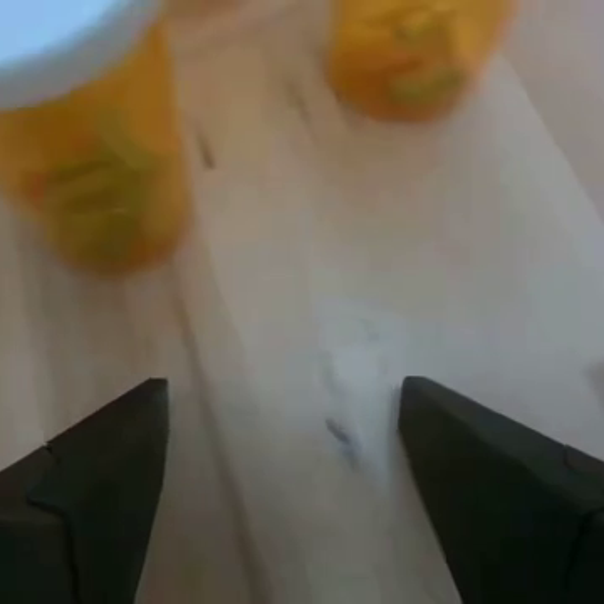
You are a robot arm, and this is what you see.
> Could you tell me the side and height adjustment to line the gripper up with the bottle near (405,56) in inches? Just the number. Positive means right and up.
[1.1, 2.6]
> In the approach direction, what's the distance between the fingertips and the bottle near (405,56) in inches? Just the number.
1.4
